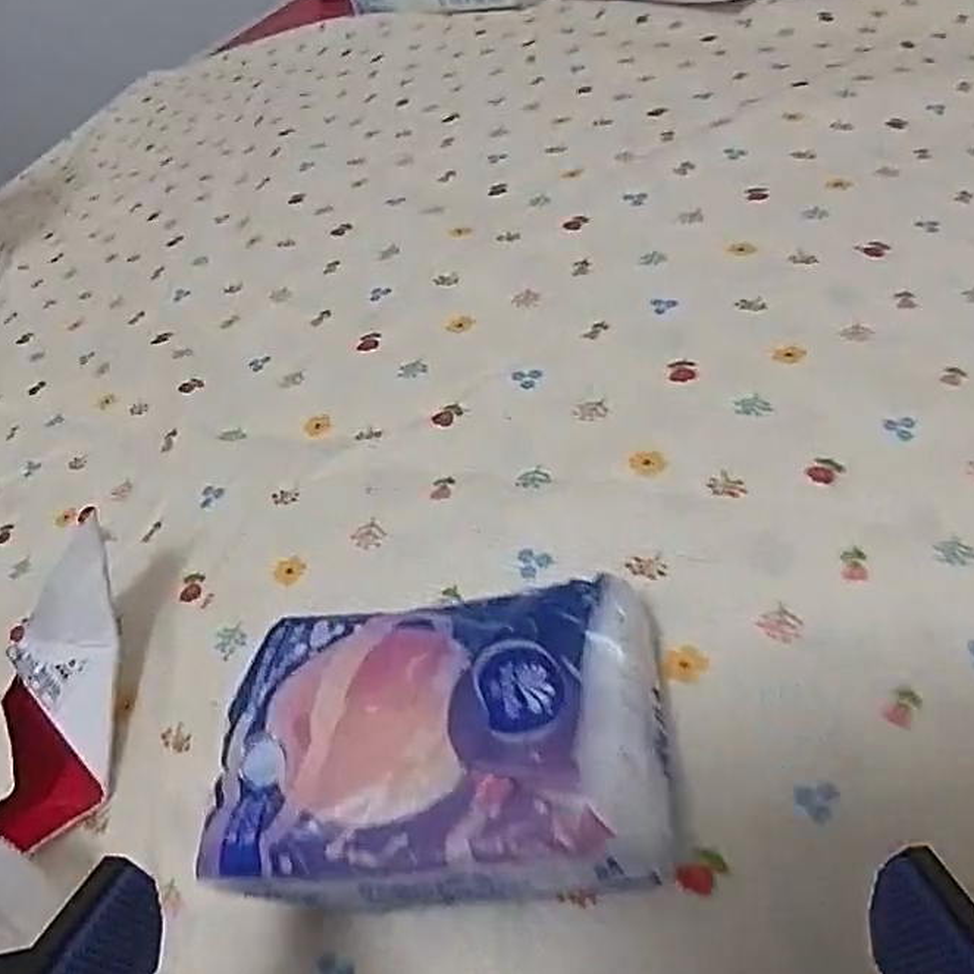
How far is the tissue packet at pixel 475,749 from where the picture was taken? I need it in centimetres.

13.4 cm.

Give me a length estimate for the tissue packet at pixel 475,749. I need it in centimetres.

7.3 cm.

